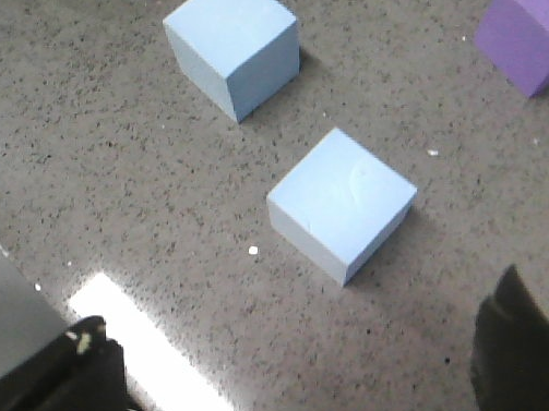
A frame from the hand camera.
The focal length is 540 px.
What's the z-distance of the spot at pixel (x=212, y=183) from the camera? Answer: About 0.359 metres
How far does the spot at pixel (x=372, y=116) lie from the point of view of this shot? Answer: About 0.370 metres
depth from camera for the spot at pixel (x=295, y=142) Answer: About 0.366 metres
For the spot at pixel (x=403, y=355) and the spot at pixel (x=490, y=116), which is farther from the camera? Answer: The spot at pixel (x=490, y=116)
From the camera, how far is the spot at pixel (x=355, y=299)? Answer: About 0.328 metres
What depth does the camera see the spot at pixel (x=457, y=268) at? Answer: About 0.331 metres
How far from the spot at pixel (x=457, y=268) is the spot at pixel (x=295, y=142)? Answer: About 0.133 metres
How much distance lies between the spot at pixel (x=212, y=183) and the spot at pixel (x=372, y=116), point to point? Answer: About 0.120 metres
